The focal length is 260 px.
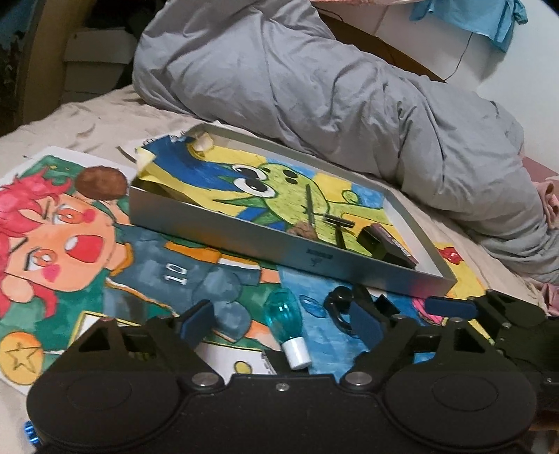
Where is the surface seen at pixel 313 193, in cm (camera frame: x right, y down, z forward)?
(4.5, -6.9, 37.9)

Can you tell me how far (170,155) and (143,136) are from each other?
0.147 meters

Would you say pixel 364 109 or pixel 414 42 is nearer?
pixel 364 109

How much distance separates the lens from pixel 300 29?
0.635 m

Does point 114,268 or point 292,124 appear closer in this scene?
point 114,268

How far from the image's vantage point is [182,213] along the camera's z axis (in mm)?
192

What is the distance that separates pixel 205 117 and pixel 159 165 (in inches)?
14.84

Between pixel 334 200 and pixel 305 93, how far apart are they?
0.291m

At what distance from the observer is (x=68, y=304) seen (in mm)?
117

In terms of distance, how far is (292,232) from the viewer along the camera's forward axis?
0.239 meters

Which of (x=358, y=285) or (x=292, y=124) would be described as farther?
(x=292, y=124)

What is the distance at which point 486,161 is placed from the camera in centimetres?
45.8

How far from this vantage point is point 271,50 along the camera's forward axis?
529 mm

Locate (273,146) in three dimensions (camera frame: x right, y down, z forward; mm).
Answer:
(-14, -155, 411)

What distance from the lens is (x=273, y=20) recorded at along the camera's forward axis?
594 mm

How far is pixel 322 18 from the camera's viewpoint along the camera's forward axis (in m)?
0.884

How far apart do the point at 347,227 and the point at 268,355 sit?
0.682 ft

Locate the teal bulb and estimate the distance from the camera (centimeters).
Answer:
(287, 325), 16.0 centimeters
